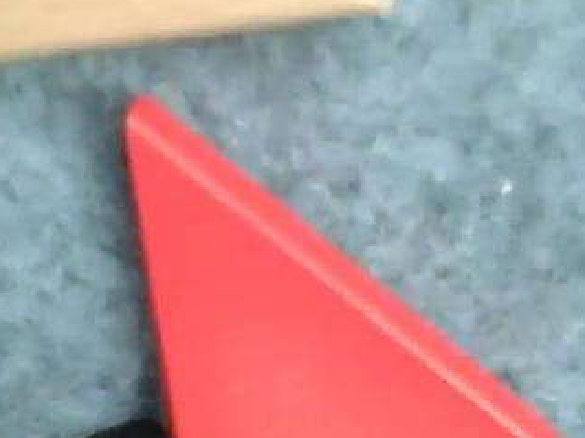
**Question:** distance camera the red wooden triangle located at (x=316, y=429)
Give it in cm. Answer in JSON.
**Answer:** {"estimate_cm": 9.9}

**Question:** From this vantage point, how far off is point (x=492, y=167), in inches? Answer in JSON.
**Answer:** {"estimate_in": 3.7}

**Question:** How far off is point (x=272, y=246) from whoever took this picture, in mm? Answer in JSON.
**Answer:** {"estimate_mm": 88}

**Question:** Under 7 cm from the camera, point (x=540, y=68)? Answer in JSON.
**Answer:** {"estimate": false}

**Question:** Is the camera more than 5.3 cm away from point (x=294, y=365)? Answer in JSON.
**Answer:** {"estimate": true}

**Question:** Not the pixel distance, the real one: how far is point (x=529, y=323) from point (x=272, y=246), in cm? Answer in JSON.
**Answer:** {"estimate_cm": 3.5}

